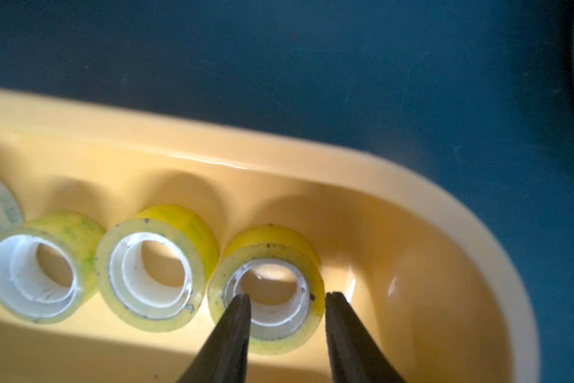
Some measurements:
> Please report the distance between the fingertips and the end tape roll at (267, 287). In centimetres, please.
1.5 centimetres
